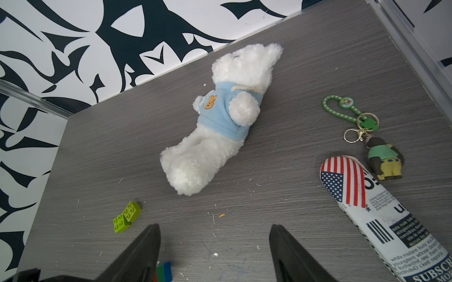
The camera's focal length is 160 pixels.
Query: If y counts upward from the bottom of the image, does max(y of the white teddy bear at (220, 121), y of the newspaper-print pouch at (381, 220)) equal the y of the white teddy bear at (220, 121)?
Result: yes
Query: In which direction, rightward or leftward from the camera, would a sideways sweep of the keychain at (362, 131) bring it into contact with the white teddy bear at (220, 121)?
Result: leftward
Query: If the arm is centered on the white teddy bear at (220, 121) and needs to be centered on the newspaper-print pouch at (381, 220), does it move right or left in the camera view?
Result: right
